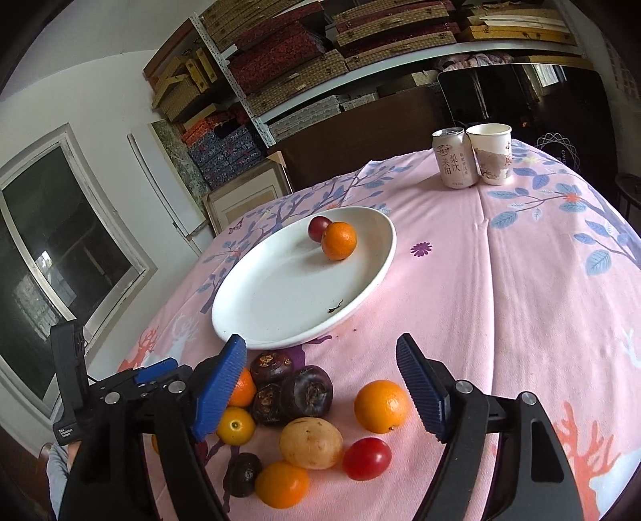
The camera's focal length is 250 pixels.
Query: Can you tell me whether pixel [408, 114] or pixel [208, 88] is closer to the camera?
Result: pixel [408, 114]
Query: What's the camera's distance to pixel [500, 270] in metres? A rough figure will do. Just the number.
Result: 0.19
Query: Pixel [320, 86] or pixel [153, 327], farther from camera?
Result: pixel [320, 86]
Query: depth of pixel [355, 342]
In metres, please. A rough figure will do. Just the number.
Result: 0.22
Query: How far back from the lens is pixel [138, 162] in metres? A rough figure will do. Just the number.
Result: 1.08
